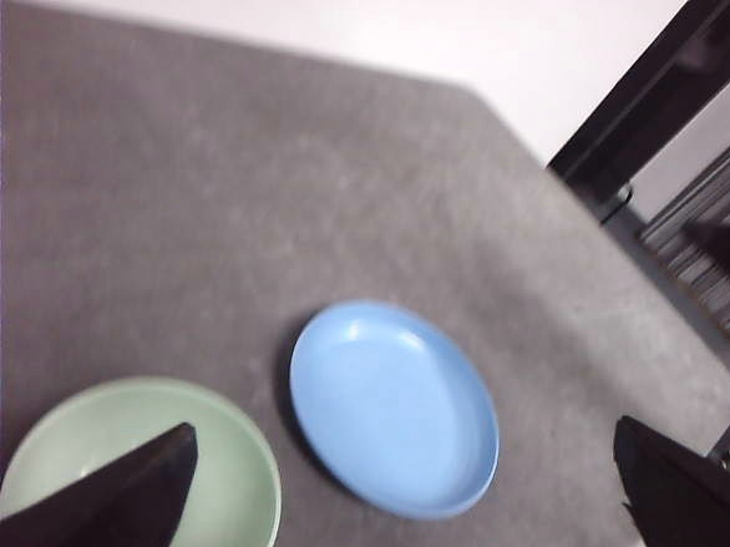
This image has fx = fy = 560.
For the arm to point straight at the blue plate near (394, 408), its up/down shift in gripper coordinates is 7.5 inches down.
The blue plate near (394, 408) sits 14.8 inches from the gripper's fingertips.
